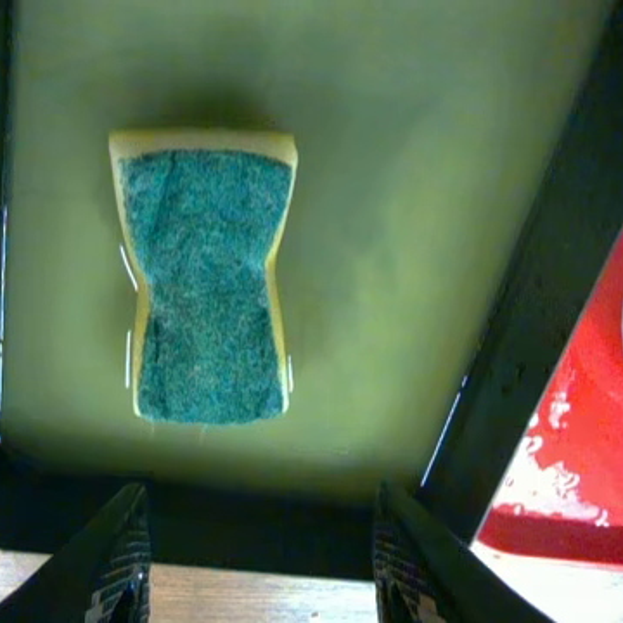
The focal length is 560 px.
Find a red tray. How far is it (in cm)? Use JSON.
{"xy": [604, 502], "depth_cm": 25.7}
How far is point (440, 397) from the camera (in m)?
0.22
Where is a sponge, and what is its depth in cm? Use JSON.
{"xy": [205, 180], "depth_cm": 15.9}
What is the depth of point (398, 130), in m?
0.18
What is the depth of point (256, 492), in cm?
23.2
